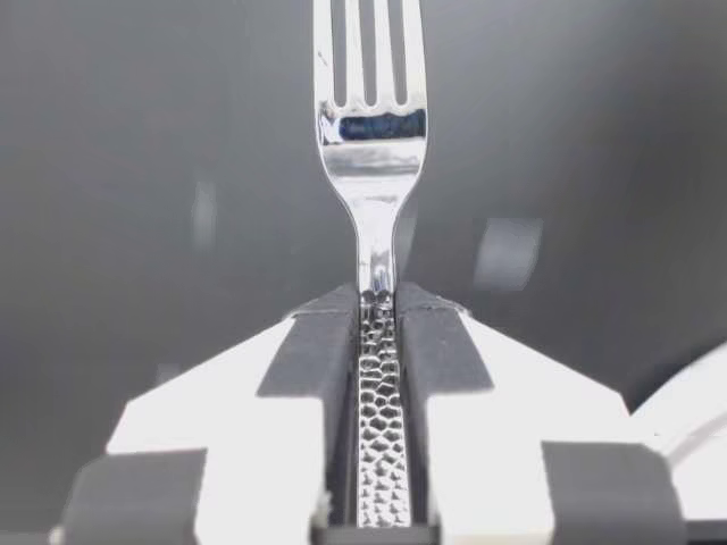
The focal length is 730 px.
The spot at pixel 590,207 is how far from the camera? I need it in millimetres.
approximately 306 millimeters
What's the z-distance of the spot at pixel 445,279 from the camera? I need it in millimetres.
approximately 305 millimeters
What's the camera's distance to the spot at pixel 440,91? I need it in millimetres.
approximately 320 millimeters
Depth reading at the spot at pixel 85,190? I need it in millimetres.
approximately 323 millimeters
